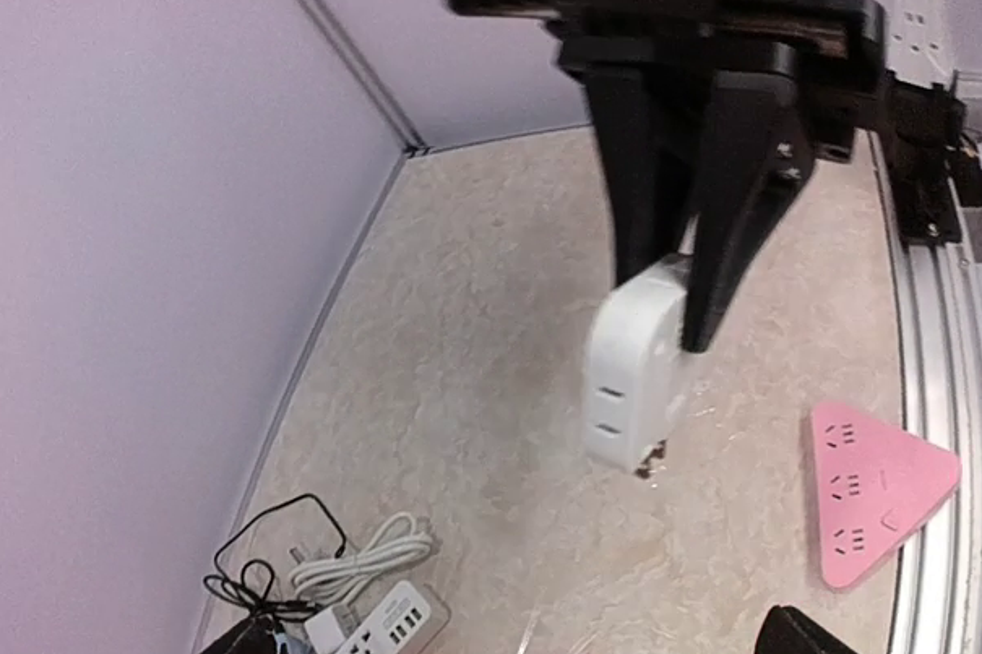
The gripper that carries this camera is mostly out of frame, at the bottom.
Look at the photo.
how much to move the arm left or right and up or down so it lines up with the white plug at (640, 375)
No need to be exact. The offset is 3 centimeters right and 2 centimeters up.
